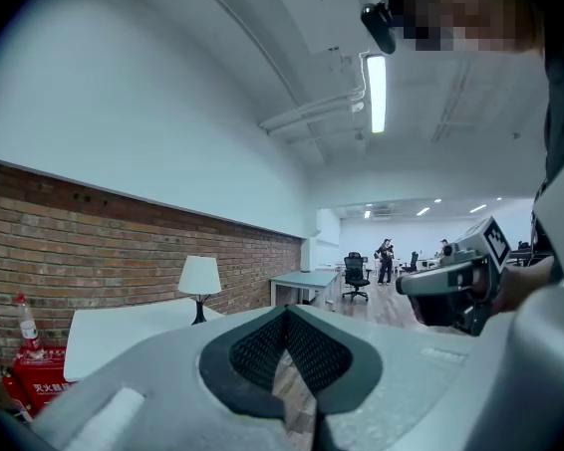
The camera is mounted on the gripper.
Query: Work out how far the lamp at (200, 284) is from the spot at pixel (282, 265). I need it in feet. Number only.
Result: 6.3
Query: Calculate the distance from the spot at pixel (261, 271) to the spot at pixel (414, 263). I need it in feet. Number only.
Result: 21.2
Query: camera to the spot at pixel (261, 271) distance pls
I need it in feet. Number only.
Result: 6.3
Query: camera distance: the lamp at (200, 284) less than the spot at pixel (414, 263)? (Y/N)
Result: Y
Query: If you measured straight from the spot at pixel (279, 125) to the spot at pixel (227, 234) with a ruler, what would you get (feet)? Number only.
Result: 5.5
Query: The spot at pixel (282, 265) — depth (feet)? Number only.
Result: 8.0
